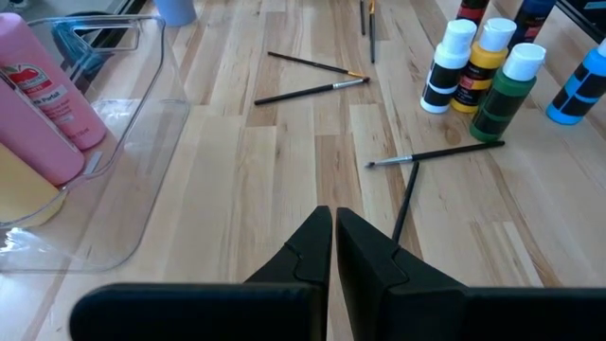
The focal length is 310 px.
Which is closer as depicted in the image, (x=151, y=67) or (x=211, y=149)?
(x=211, y=149)

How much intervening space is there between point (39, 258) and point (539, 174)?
47.9 centimetres

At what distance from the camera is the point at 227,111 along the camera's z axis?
0.385 meters

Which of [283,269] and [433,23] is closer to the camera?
[283,269]

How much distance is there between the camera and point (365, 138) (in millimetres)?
344

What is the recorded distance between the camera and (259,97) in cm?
39.9

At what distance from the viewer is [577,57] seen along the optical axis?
41.2 cm

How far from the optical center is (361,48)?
45.3cm

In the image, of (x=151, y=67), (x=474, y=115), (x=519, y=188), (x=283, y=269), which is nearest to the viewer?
(x=283, y=269)

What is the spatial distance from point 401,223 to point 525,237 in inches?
4.18

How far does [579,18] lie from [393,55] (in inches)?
12.10

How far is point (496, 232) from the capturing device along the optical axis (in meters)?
0.267

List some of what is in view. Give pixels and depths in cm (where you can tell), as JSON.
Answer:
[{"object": "rounded transparent bin wall", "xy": [142, 142]}, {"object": "smooth pink bottle", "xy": [47, 95], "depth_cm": 29.3}]

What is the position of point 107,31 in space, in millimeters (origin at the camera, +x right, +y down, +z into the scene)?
(-320, -229, 490)

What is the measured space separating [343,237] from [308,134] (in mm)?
273

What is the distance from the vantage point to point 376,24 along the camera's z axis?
19.47 inches

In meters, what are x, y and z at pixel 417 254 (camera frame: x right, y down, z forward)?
(0.095, 0.069, 0.260)

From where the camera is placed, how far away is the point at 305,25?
505 mm
